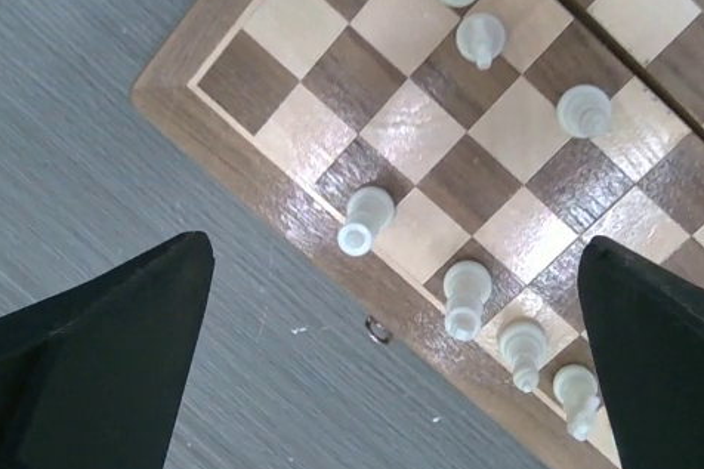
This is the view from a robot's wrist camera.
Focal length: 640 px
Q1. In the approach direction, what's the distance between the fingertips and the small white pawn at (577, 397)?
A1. 1 centimeter

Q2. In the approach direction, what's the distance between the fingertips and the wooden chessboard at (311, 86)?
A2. 10 centimeters

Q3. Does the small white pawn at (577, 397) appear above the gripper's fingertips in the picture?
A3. no

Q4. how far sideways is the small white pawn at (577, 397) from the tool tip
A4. 7 centimeters right

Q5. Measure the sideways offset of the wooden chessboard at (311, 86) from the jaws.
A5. 3 centimeters left

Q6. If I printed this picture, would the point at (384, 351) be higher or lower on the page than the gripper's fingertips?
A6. lower

